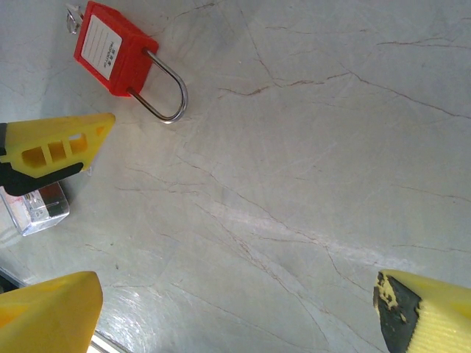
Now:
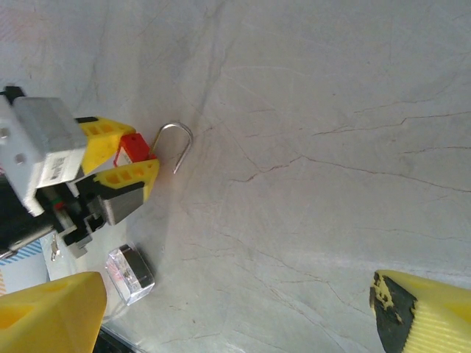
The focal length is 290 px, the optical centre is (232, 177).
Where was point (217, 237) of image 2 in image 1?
[179, 166]
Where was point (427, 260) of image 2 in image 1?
out of view
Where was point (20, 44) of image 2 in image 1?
out of view
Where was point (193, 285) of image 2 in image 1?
[127, 224]
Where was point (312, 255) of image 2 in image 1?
[316, 211]
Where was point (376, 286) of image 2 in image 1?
on the gripper
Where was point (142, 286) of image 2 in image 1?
[50, 214]
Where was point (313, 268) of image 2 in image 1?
[311, 227]
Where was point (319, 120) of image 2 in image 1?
[397, 22]
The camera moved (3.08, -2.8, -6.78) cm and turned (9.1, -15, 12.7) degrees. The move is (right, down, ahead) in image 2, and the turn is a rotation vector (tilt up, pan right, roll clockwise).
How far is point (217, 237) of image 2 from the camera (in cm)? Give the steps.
Match in image 1: (179, 166)
Lens distortion: small
Corrected for the turn = (179, 166) rotated by (-9.1, 15, -12.7) degrees = (259, 215)
Disparity in x = 259 - 217 = 42 px
Pixels from centre = 259 - 232 = 27 px
Depth = (focal length * move right - pixels from centre * move ahead) / disparity = (290 * 3.08 - 27 * (-6.78)) / 42 = (893.2 - (-183.06)) / 42 = 1076.26 / 42 = 25.6 cm
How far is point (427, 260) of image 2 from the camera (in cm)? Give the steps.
Match in image 1: out of view, so can't triangulate
Depth ≈ 15.1 cm
